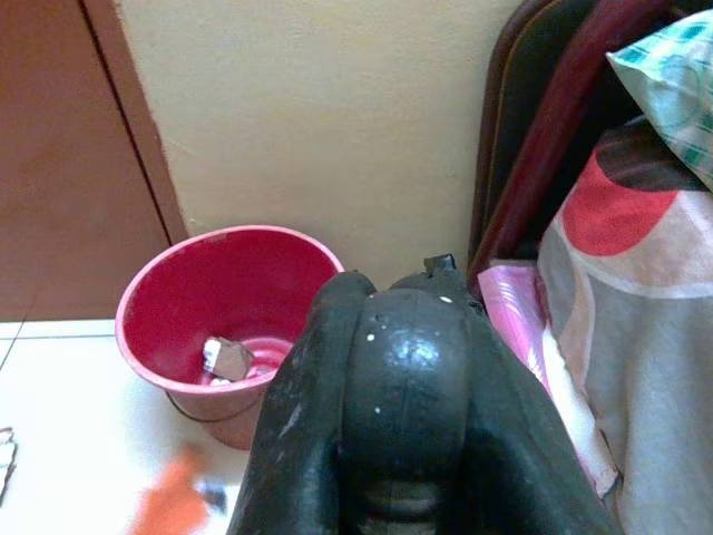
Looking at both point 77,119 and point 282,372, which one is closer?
point 282,372

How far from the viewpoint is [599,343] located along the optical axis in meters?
0.425

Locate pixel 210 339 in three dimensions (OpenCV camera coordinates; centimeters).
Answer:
(-25.8, 13.8, 79.9)

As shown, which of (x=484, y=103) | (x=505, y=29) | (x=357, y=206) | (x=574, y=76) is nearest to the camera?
(x=574, y=76)

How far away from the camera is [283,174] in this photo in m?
0.652

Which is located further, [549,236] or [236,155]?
[236,155]

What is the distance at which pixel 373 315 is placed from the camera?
6.3 centimetres

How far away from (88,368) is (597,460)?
33.04 inches

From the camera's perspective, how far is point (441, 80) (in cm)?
55.6

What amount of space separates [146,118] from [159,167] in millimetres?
77

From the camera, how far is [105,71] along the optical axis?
1.752 ft

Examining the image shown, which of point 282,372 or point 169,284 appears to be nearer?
point 282,372

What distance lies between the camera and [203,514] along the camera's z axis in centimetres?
68.5

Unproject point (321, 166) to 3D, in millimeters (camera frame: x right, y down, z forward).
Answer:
(-50, -133, 644)

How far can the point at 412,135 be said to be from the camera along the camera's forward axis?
611 mm

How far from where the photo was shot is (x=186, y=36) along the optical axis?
1.662ft

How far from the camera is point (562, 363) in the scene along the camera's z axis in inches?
19.06

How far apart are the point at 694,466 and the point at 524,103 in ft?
1.254

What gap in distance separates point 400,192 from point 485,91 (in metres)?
0.185

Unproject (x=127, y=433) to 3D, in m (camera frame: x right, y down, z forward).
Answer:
(-0.387, 0.291, 0.766)

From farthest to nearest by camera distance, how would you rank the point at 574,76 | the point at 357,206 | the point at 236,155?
the point at 357,206
the point at 236,155
the point at 574,76

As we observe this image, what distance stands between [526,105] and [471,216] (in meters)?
0.198

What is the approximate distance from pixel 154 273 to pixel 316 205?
0.836ft
